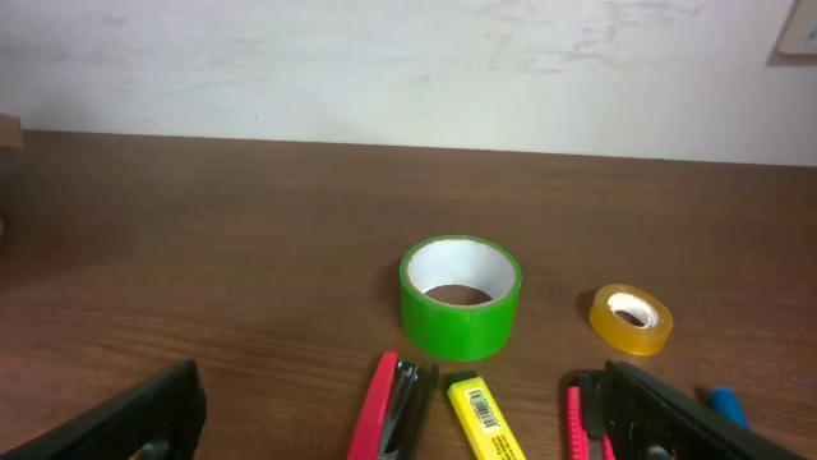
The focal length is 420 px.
[INFO] pre-approach end effector alignment for the blue marker: 19.6 centimetres to the right / 13.1 centimetres down
[INFO] pre-approach end effector alignment for the yellow pen: 4.9 centimetres to the right / 13.3 centimetres down
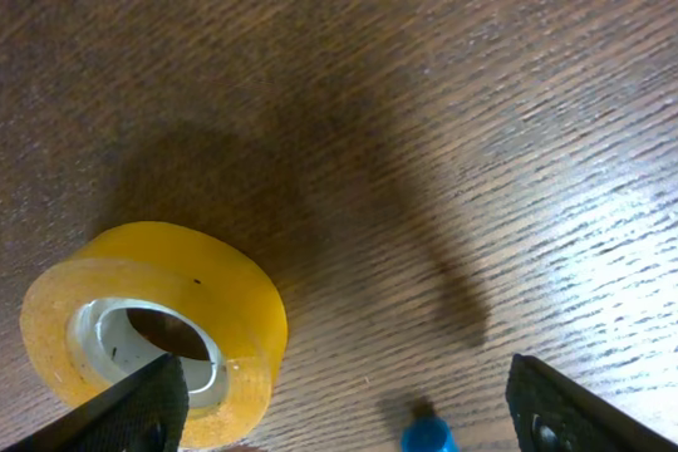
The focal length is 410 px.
[INFO] pre-approach end effector alignment for the yellow tape roll: 3.9 centimetres to the left / 3.0 centimetres up
